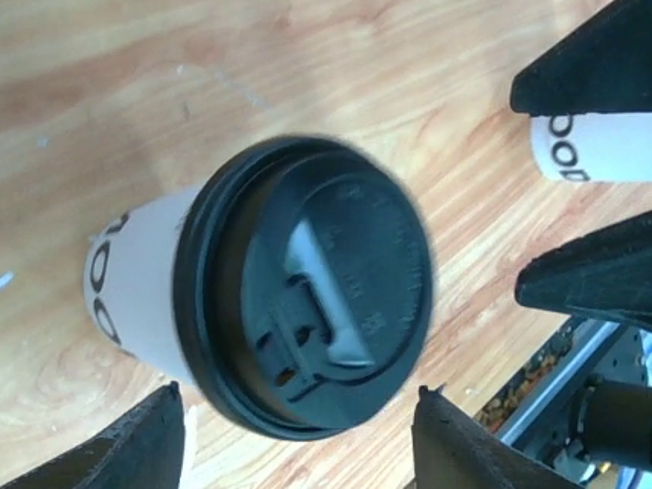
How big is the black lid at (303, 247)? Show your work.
True size ≈ 8.4 cm
Endpoints: (303, 137), (303, 439)
Apparent size = 439 − 137 = 302 px
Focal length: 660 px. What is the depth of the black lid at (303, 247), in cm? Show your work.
Depth = focal length × true size / apparent size = 660 × 8.4 / 302 = 18.4 cm
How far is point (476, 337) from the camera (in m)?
0.43
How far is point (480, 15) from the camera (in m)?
0.41
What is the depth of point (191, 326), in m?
0.17
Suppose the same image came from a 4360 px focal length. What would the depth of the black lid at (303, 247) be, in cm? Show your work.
Depth = focal length × true size / apparent size = 4360 × 8.4 / 302 = 121.3 cm
